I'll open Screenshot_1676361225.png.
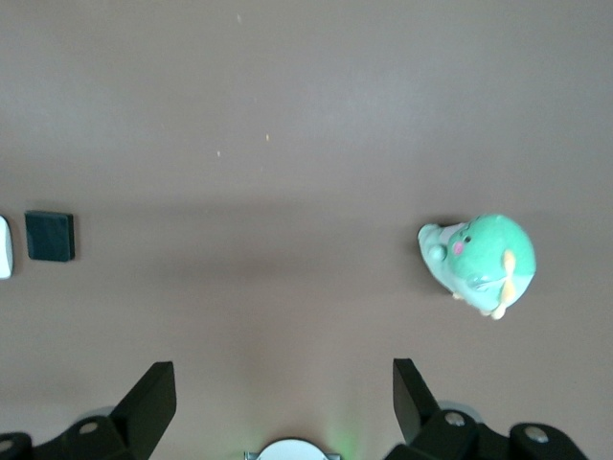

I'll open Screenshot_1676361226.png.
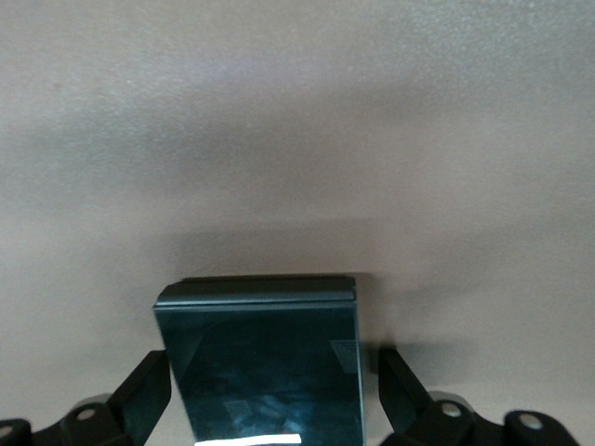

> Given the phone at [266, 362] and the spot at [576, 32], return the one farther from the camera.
The phone at [266, 362].
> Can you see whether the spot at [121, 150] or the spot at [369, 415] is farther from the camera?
The spot at [369, 415].
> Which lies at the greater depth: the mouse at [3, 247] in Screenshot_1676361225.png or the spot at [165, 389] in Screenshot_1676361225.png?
The mouse at [3, 247] in Screenshot_1676361225.png.
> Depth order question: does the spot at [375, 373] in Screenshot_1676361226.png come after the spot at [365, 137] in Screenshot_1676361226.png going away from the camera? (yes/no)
Yes.
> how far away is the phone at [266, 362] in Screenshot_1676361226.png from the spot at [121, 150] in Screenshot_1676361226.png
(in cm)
9.0cm.
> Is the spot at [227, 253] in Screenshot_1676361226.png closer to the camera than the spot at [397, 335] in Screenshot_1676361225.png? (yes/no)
Yes.
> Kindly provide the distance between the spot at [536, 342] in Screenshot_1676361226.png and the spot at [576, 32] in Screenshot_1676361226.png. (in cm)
10.0cm.
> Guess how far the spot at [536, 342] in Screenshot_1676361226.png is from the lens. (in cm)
12.8cm.
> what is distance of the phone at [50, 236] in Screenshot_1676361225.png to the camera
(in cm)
62.2cm.
